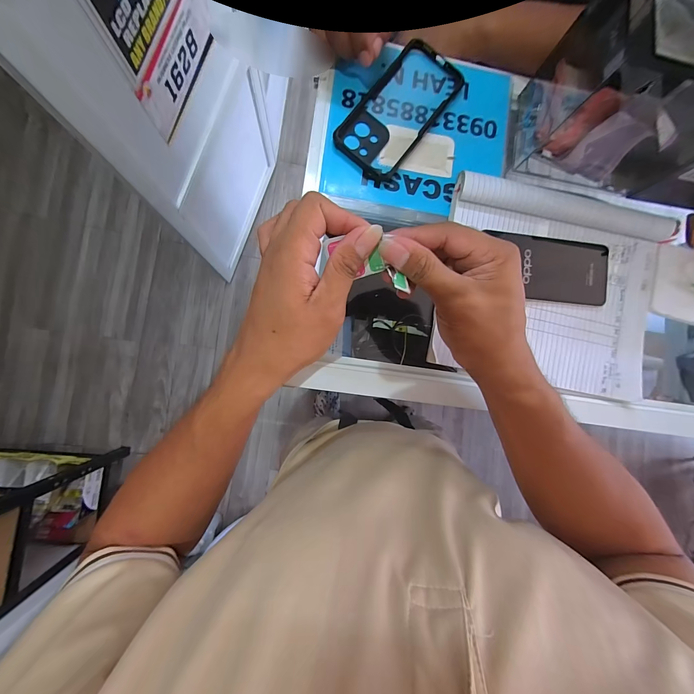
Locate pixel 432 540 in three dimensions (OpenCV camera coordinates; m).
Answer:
(0.055, 0.125, 0.194)

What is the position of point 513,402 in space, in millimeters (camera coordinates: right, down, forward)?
(131, 44, 238)

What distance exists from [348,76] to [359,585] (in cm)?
47.1

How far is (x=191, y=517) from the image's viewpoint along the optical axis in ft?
0.873

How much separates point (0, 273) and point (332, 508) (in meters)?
1.711

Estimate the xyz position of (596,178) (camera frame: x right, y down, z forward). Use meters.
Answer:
(0.286, -0.192, 0.345)

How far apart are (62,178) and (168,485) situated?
1662 mm

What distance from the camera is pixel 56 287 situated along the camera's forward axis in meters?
1.237

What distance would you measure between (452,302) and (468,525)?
0.507 feet

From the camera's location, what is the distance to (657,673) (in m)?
0.141

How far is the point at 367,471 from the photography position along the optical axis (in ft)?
0.880

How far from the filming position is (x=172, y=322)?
1.304 meters

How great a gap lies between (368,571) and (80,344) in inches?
60.40

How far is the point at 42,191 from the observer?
49.32 inches

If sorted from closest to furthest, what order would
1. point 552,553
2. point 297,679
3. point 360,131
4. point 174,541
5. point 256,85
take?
1. point 297,679
2. point 552,553
3. point 174,541
4. point 360,131
5. point 256,85

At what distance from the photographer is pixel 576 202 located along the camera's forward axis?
12.92 inches

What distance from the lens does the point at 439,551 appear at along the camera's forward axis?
185 millimetres

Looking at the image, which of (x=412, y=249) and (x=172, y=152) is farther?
(x=172, y=152)

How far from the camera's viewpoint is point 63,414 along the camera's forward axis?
1207mm

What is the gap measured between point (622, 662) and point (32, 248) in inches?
73.83

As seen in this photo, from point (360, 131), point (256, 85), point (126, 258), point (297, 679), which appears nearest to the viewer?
point (297, 679)

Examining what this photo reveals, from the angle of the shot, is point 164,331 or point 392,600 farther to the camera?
point 164,331

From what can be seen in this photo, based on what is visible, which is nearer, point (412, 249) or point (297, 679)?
point (297, 679)
